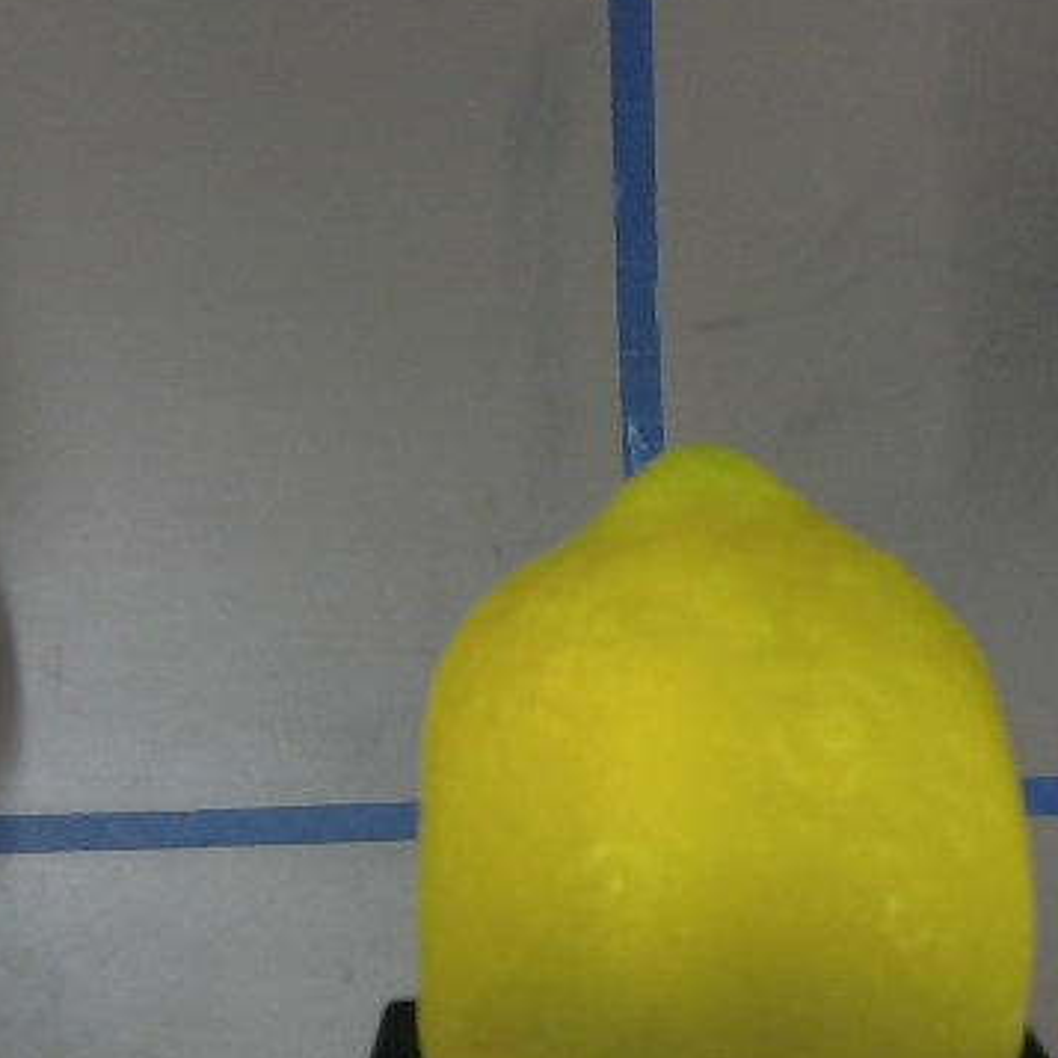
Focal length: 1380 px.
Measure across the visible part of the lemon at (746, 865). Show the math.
Actual size ≈ 5.8 cm
Endpoints: (422, 865), (1029, 865)
Size in pixels = 1029 - 422 = 607 px
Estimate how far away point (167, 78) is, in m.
0.319
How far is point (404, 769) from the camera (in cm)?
34.5
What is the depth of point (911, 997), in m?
0.119
